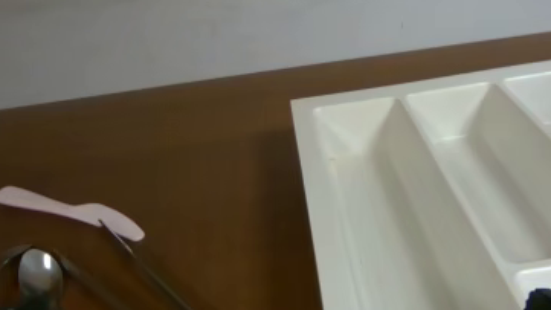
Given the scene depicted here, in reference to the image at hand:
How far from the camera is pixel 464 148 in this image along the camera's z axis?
422 millimetres

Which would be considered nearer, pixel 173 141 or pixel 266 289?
pixel 266 289

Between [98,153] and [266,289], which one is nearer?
[266,289]

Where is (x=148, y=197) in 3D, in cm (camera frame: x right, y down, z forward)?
(-11.0, 3.7, 43.8)

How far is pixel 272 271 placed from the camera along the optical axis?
34.3cm

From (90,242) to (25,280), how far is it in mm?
57

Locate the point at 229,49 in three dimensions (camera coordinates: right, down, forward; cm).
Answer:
(-5.6, -13.0, 61.1)

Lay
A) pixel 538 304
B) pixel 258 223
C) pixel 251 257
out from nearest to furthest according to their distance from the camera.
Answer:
1. pixel 538 304
2. pixel 251 257
3. pixel 258 223

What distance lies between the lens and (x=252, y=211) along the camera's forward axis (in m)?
0.400

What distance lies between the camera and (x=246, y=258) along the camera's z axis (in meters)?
0.356

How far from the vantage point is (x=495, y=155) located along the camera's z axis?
0.405 metres

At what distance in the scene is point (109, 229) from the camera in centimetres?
40.3

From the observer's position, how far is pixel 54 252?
39.2 cm

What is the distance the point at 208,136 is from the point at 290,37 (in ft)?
0.588

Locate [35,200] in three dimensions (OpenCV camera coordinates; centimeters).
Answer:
(-21.7, 4.1, 45.5)

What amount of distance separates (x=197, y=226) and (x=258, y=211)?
0.049m

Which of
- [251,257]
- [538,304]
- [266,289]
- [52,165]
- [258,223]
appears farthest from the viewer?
[52,165]

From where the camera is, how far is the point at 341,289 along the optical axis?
257 millimetres

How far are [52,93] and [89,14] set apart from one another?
0.395 feet

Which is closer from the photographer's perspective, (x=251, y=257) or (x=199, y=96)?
(x=251, y=257)

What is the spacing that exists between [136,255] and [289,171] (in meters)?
0.144

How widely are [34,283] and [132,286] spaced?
0.223 feet

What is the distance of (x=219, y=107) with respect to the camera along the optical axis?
0.559 meters
